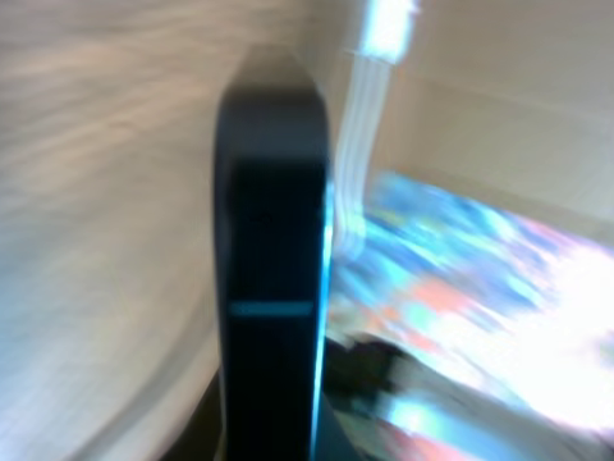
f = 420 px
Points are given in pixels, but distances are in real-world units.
Question: What's the as-the-crow-flies distance from the spot at (x=40, y=168) to the spot at (x=500, y=439)?
Answer: 17.5 in

Question: Looking at this photo, what's the depth of the spot at (x=40, y=168)?
Answer: 6.2 in

Question: How far are the spot at (x=197, y=238) and the spot at (x=358, y=30) from each other?
Answer: 10.0 in

Question: Is the spot at (x=447, y=309) or is the spot at (x=197, y=238) the farther one from the camera?
Answer: the spot at (x=447, y=309)

Question: Looking at this photo, is the spot at (x=553, y=87) or the spot at (x=500, y=439) farther from where the picture was taken?
Answer: the spot at (x=553, y=87)

Question: If I'm looking through this camera, how far away is the spot at (x=358, y=30)?
Answer: 15.5 in

